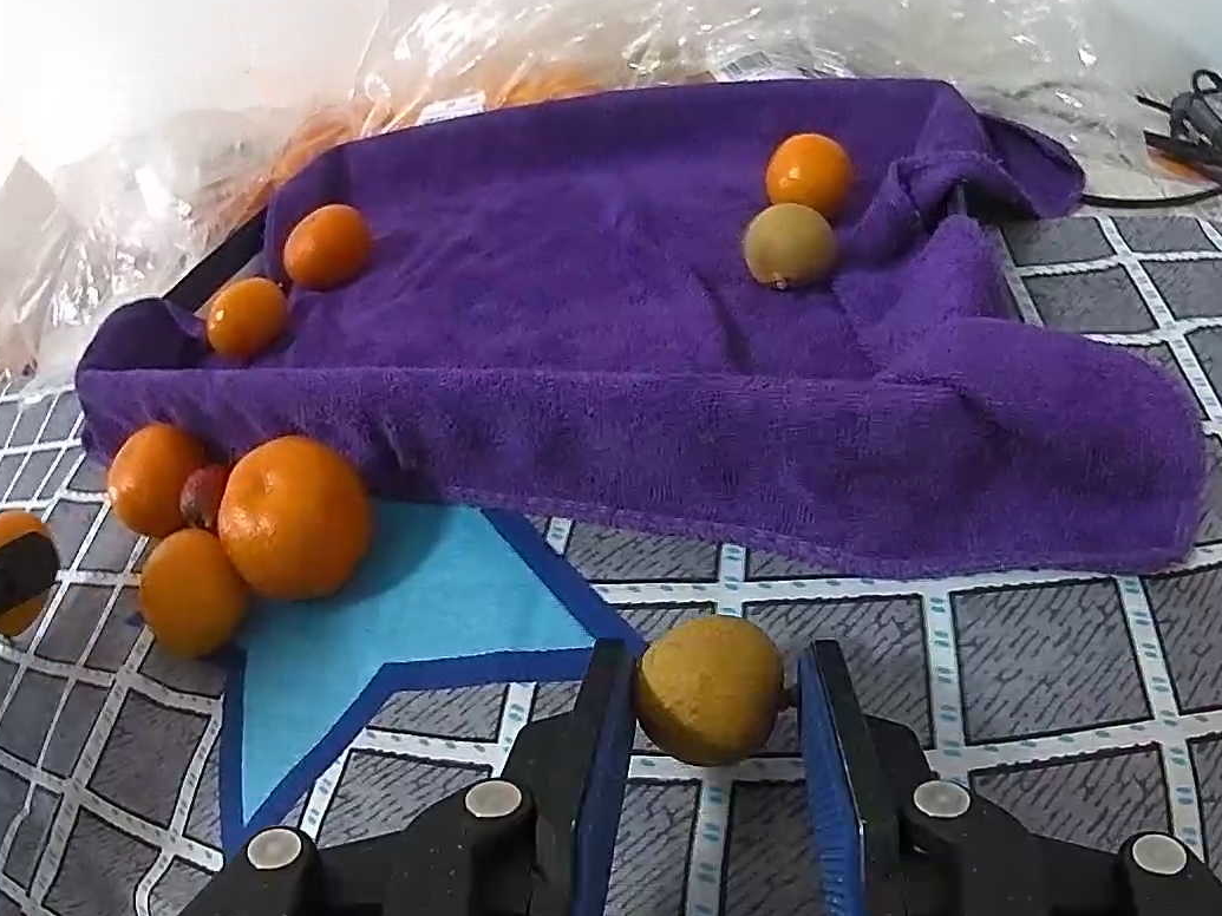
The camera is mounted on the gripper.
(1) In the camera image, which one lacks the other on its left side: the kiwi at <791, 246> or the orange at <292, 511>?
Solution: The orange.
(2) Scanning the photo bottom row first and moving up, which gets encountered later, the kiwi or the orange at <292, 511>?
Solution: The kiwi.
(3) To start with the rightmost of the two items in the image, which should the arm pick up, the brownish fruit at <712, 672> or the orange at <292, 511>?
Solution: The brownish fruit.
(4) Which of the brownish fruit at <712, 672> or the kiwi leaves more empty space between itself and the bottom of the image?
Solution: The kiwi.
(5) Using a camera frame where z increases straight out from the lens, is the z value of the brownish fruit at <712, 672> larger than that of the kiwi?
Solution: No.
